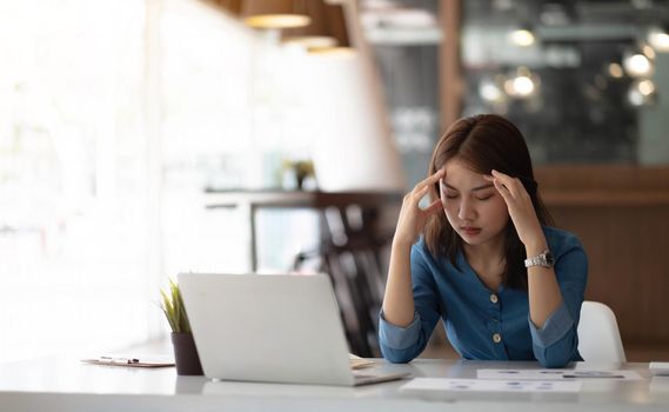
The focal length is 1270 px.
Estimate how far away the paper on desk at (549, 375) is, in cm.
207.2
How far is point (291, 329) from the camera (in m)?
1.951
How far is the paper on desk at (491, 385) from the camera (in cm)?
189.6
